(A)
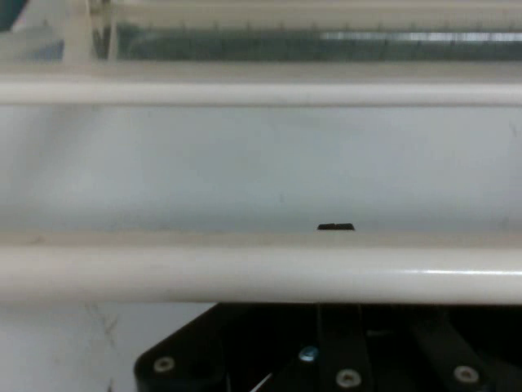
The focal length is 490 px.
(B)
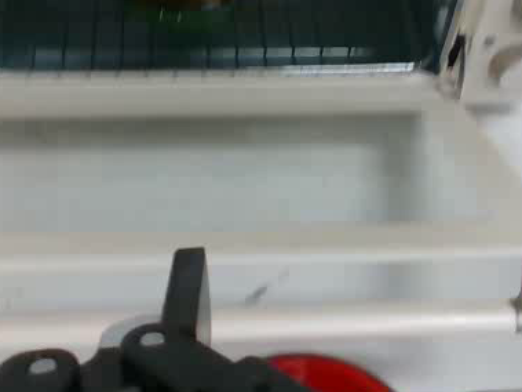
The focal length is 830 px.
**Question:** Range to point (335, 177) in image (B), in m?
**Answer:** 0.672 meters.

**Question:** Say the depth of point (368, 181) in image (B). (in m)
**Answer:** 0.672 meters.

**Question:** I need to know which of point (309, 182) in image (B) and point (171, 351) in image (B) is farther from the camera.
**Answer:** Point (309, 182) in image (B).

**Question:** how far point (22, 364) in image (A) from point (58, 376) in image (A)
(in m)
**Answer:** 0.023 meters.

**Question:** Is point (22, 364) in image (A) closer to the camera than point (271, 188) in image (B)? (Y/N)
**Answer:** Y.

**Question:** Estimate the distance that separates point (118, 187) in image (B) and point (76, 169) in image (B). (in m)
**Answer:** 0.039 meters.

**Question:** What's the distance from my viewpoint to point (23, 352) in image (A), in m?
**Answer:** 0.290 meters.

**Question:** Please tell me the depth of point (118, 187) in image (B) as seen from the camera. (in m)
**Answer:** 0.657 meters.

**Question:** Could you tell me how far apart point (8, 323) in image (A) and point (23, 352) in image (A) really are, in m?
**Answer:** 0.021 meters.

